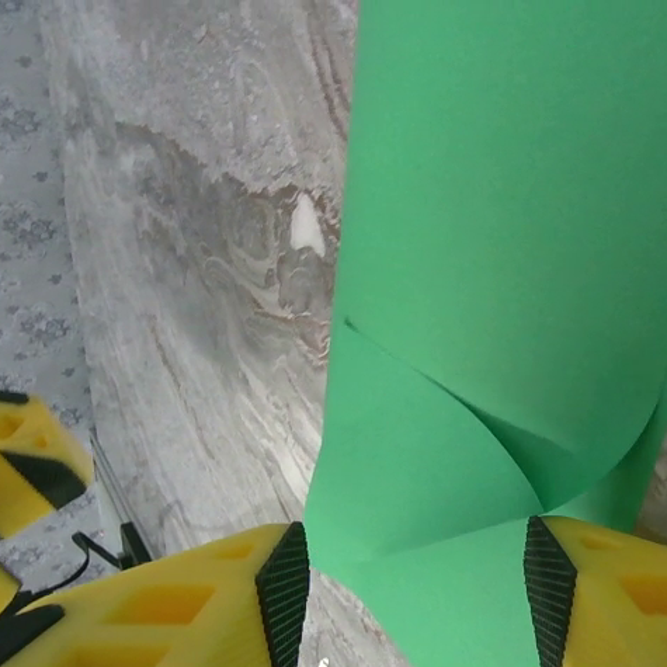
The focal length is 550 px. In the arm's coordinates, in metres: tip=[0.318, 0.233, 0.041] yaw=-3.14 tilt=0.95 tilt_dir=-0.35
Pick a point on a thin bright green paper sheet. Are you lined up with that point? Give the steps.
Thin bright green paper sheet: at (553, 155)
Going straight down, the gripper lands at: (522, 500)
Offset right in the image ~ 0.007 m
Offset up in the image ~ 0.065 m
Image right, in the arm's axes = (cos(yaw), sin(yaw)) = (cos(-3.14), sin(-3.14)) = (-1.000, -0.002)
Image up, in the arm's axes = (-sin(yaw), cos(yaw)) = (0.002, -1.000)
Move = offset right * image right + offset up * image up = 0.007 * (-1.000, -0.002) + 0.065 * (0.002, -1.000) = (-0.007, -0.065) m
Target = tip + move = (0.318, 0.233) + (-0.007, -0.065) = (0.311, 0.168) m
Length of the move = sqrt((-0.007)**2 + (-0.065)**2) = 0.065 m
Lined up (within 0.02 m)? 0.065 >= 0.02, so no
